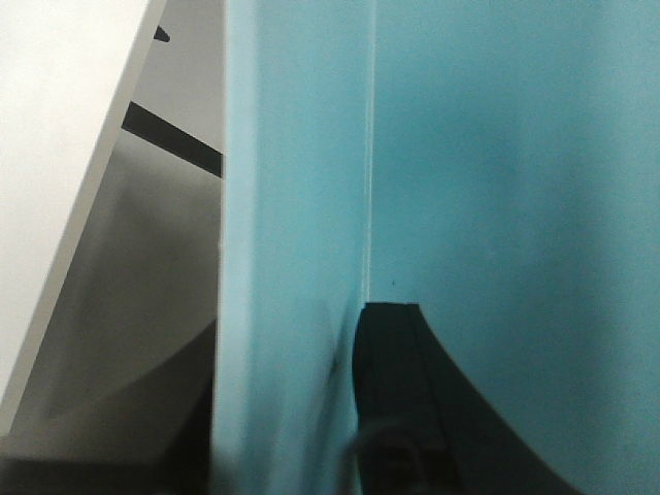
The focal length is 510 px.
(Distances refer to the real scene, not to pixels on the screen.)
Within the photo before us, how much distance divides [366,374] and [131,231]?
1.08m

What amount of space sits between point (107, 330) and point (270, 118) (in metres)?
1.09

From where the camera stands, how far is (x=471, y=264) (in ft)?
0.59

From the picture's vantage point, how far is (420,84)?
7.58 inches

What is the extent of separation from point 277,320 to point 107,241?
1089mm

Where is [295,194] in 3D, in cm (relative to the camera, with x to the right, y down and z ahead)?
(-0.4, -0.5, 9.1)

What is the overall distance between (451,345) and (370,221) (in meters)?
0.05

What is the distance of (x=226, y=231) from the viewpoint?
0.219 feet

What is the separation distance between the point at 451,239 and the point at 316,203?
0.09 m

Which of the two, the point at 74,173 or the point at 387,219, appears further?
the point at 74,173

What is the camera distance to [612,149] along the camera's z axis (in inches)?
6.92

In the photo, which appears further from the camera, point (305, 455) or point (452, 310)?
point (452, 310)

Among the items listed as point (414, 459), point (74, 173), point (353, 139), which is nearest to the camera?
point (414, 459)

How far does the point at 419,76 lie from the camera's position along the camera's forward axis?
0.19m

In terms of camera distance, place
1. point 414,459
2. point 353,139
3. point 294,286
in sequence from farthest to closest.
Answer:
point 353,139 > point 294,286 > point 414,459

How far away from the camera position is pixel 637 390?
16.7 centimetres

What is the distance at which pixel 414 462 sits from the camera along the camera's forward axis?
0.07m

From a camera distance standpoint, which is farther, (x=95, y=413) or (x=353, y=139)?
(x=353, y=139)

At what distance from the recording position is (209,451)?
2.74 inches

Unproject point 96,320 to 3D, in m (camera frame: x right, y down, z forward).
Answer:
(-0.454, 0.197, 1.050)

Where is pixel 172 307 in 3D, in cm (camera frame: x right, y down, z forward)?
(-30.8, 17.8, 108.4)

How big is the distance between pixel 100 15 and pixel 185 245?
80.4 cm

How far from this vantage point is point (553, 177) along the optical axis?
17.9cm
